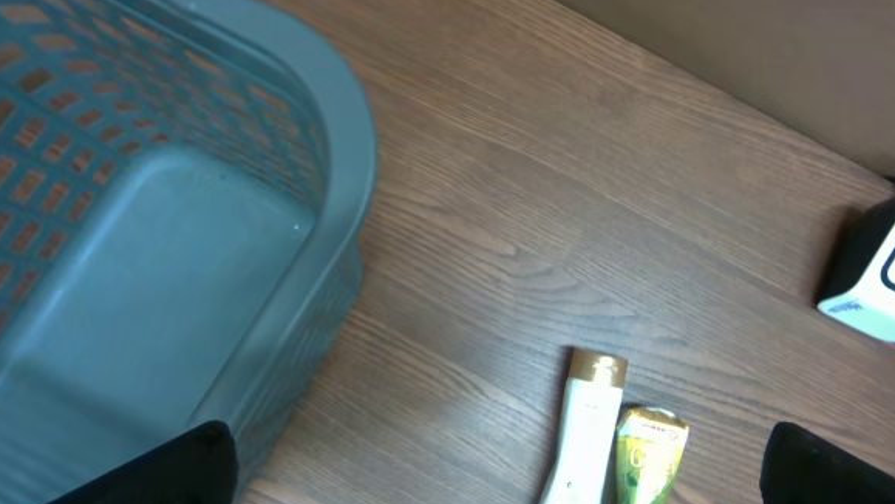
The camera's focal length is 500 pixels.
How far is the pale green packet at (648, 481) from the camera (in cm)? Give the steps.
Real size ~ 4.6 cm
Edge pixels: (615, 477), (671, 485)
Size in the image = sqrt((671 - 615)**2 + (485 - 477)**2) = 57 px
Depth = focal length * real size / size in the image = 500 * 4.6 / 57 = 40.4 cm
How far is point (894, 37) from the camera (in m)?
0.388
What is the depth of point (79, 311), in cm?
42.8
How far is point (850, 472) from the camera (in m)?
0.071
